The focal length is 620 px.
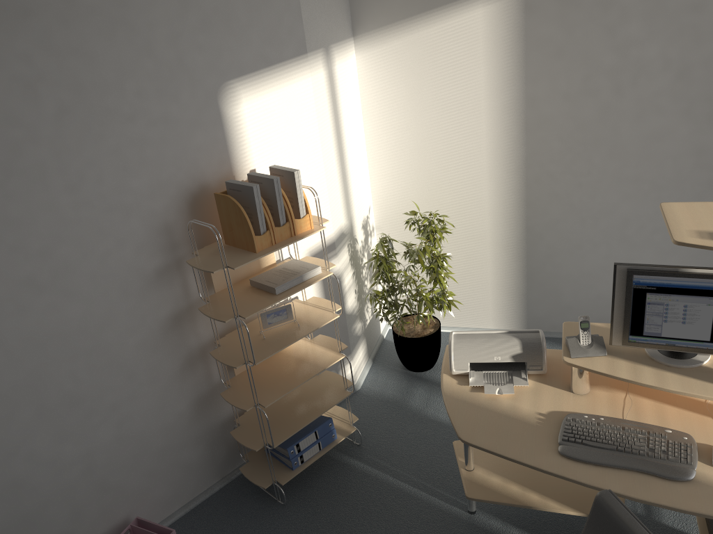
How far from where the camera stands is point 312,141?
3404 millimetres

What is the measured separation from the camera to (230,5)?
287cm

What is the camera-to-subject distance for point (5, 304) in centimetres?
245

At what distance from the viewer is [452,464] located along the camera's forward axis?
11.1ft

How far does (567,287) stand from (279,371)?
2.13 meters

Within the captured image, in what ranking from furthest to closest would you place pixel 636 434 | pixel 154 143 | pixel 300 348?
pixel 300 348
pixel 154 143
pixel 636 434

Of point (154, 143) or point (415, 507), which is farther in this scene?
point (415, 507)

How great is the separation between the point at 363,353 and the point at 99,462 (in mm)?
1876

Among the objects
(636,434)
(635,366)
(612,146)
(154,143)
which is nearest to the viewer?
(636,434)

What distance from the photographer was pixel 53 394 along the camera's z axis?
2.66m

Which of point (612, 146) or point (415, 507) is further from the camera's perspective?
point (612, 146)

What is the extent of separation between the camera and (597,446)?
7.61ft

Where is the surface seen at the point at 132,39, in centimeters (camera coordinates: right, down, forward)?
(-94, -95, 258)

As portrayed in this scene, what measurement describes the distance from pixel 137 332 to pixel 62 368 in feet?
1.17

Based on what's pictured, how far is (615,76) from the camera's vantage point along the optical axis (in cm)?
359

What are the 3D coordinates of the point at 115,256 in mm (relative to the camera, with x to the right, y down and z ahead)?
(-1064, -45, 2732)

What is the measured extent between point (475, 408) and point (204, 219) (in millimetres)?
1551

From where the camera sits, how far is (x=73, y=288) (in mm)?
2627

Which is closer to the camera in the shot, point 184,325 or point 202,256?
point 202,256

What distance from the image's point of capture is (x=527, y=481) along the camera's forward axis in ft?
9.28

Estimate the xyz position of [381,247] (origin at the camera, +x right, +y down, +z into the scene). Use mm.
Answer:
(148, -115, 3708)

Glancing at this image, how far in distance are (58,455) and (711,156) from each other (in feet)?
12.5

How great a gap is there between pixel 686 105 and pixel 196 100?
2.73m
